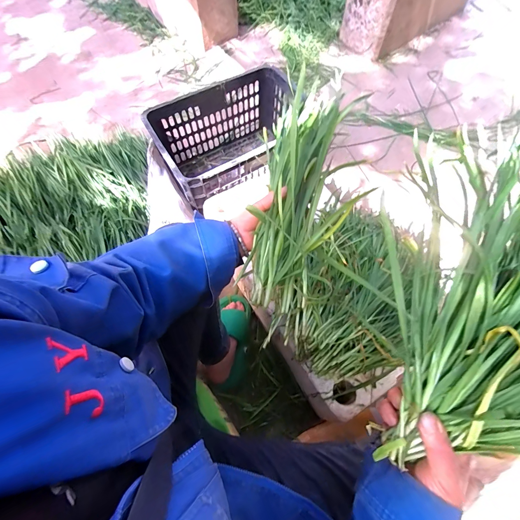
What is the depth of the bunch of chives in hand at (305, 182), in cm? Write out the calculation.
Edges: (363, 97), (264, 307)
Real span ≈ 34.4 cm
Apparent span = √((363 - 264)² + (307 - 97)²) = 232 px
Focal length ≈ 270 px
Depth = focal length × real span / apparent span = 270 × 34.4 / 232 = 40.0 cm
